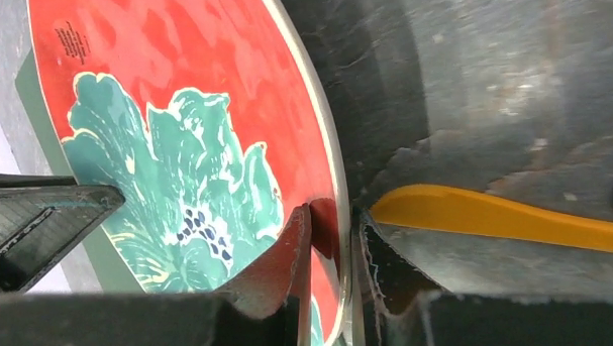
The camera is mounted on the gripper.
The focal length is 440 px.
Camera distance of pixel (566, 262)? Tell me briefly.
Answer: Its depth is about 10.8 centimetres.
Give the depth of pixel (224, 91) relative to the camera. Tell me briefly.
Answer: Depth: 17.9 centimetres.
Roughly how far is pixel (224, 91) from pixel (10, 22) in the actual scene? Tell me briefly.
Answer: Roughly 36.6 centimetres in a straight line.
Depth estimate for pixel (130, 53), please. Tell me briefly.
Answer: 21.6 centimetres.
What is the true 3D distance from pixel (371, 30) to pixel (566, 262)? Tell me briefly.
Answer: About 8.3 centimetres apart.
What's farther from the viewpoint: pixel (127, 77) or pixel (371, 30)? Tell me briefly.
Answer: It would be pixel (127, 77).
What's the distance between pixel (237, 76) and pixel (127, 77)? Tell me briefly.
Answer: roughly 8.7 centimetres
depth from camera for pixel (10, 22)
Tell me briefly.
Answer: I'd estimate 42.8 centimetres.
